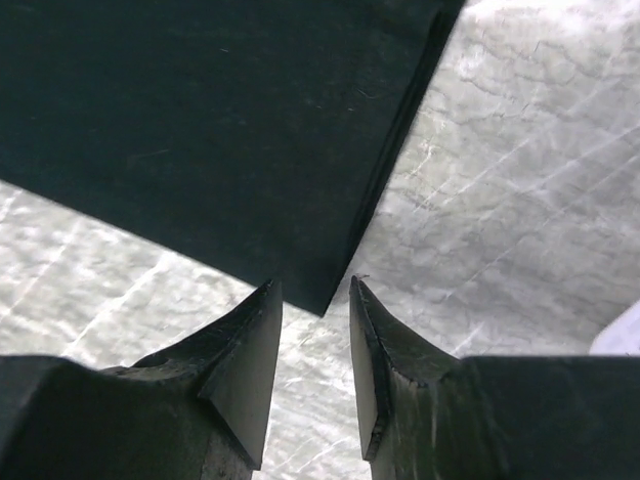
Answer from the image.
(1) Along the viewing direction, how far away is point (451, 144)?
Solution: 15.1 cm.
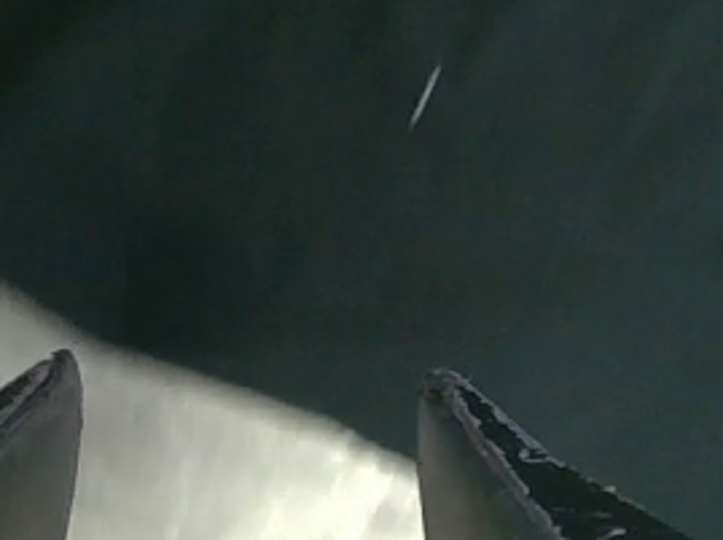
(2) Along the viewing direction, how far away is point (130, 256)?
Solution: 22.3 cm.
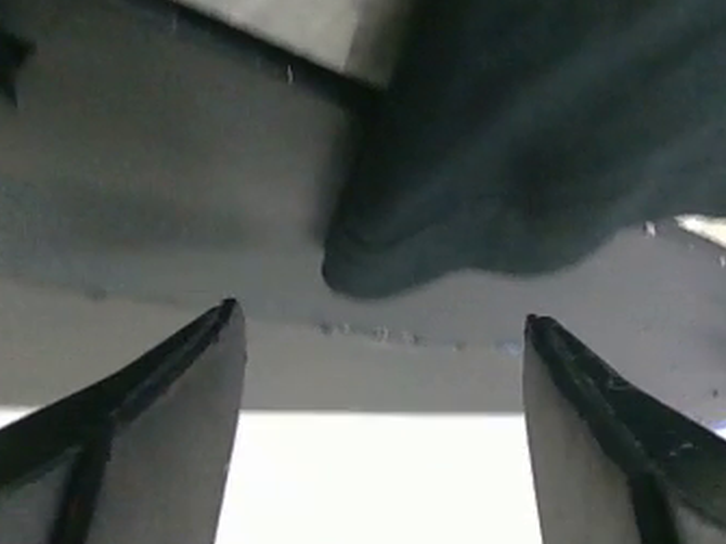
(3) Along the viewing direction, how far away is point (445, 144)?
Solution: 13.5 cm.
